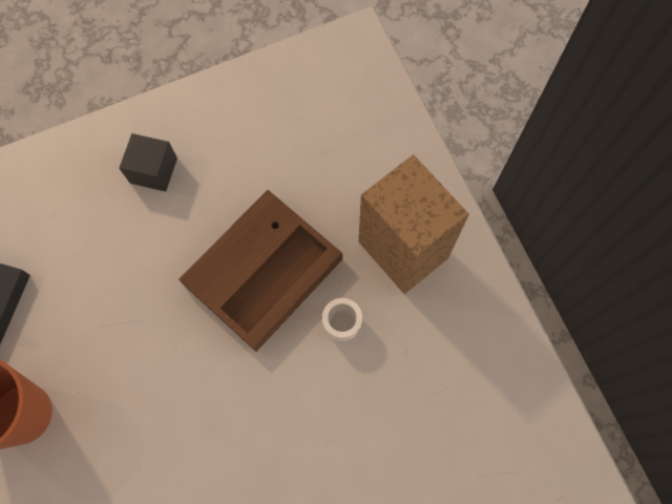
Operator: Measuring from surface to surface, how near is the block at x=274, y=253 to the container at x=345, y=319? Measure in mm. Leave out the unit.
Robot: 22
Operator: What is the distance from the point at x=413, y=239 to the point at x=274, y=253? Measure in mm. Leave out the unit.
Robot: 147
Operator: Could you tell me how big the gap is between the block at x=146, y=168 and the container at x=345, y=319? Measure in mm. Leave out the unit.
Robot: 183
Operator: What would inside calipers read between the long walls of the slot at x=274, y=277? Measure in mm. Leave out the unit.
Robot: 32
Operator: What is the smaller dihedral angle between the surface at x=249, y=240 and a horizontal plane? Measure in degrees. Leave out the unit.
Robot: 0
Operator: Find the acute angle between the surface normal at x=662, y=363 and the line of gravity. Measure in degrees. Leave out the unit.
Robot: 90
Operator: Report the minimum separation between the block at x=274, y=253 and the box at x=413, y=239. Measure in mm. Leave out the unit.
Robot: 21
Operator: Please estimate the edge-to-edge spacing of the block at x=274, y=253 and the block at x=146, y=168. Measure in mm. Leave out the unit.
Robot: 73
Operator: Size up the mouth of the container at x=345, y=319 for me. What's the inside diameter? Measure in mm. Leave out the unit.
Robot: 23
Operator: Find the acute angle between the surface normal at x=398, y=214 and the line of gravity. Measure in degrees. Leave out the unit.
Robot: 0
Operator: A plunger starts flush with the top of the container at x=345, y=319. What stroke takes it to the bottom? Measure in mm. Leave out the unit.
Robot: 25
